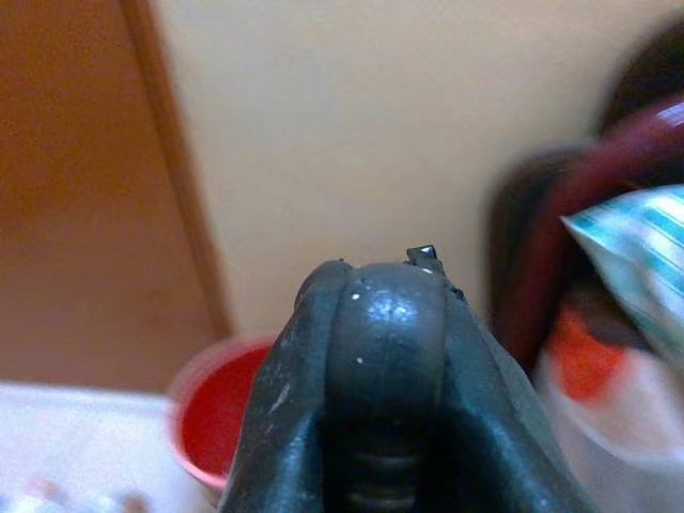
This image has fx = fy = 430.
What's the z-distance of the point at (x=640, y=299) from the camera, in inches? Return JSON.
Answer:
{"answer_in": 15.0}
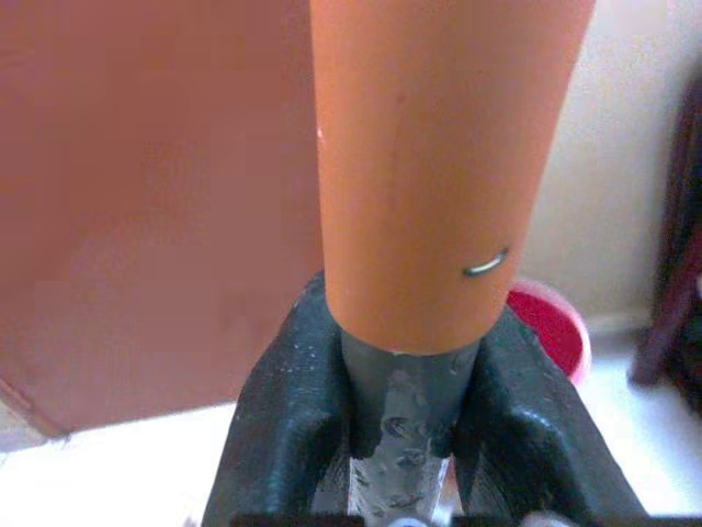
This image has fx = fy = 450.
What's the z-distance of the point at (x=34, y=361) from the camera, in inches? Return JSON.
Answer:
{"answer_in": 34.0}
